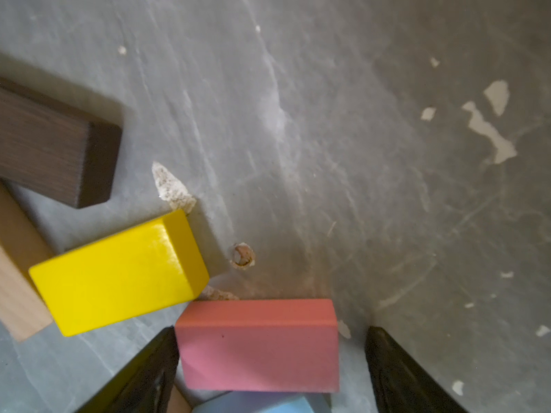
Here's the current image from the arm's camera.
For the TCP to aim directly at the dark brown block at 19,136, the required in-plane correction is 3.3 inches left and 2.9 inches up.
The arm's lateral step to align the jaws with the yellow block at 120,275 is 2.1 inches left.
Depth-wise, along the approach, the dark brown block at 19,136 lies in front of the fingers by 0.6 inches.
The up/down offset of the yellow block at 120,275 from the tool axis, in the gripper's frame, is 1.2 inches up.
Right now, the pink block at 259,345 is 0.4 inches from the gripper tips.
